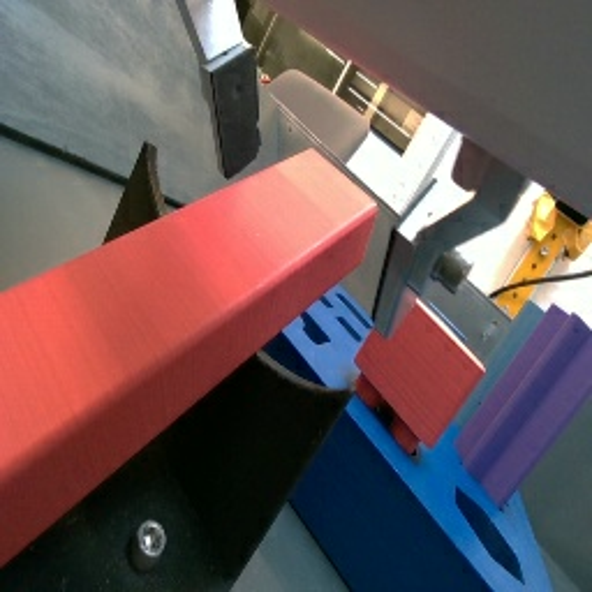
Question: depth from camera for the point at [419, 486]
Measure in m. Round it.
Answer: I'd estimate 0.17 m.

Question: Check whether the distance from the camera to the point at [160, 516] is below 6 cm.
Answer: No.

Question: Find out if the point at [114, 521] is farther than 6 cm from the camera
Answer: Yes.

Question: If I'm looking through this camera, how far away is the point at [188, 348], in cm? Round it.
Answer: 10 cm or so.

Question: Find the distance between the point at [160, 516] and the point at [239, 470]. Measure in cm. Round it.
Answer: About 3 cm.

